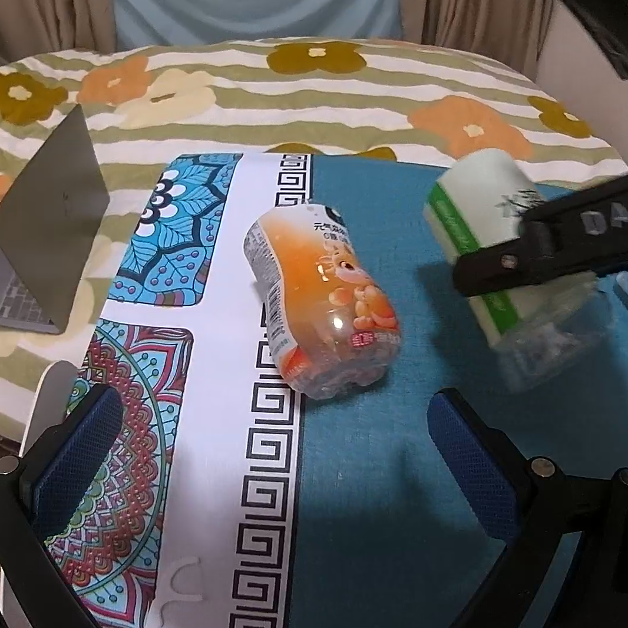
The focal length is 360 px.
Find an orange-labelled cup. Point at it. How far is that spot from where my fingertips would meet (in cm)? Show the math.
Where the fingertips would meet: pixel (275, 380), depth ≈ 13.1 cm
Orange-labelled cup: pixel (321, 301), depth ≈ 14.9 cm
Ahead = object depth - fingertip depth = 14.9 - 13.1 = 1.8 cm
Right of the fingertips ≈ 1.9 cm
Down from the fingertips ≈ -2.8 cm
Total distance = √(ahead² + right² + down²) = √(1.8² + 1.9² + (-2.8)²) = 3.8 cm
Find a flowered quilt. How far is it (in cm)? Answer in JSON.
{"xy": [280, 89], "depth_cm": 74.7}
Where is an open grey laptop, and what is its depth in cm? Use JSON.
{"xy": [45, 237], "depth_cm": 40.0}
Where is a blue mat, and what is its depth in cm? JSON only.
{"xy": [369, 455], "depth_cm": 16.4}
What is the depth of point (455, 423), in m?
0.090
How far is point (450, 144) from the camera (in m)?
0.622
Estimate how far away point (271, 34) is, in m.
1.185
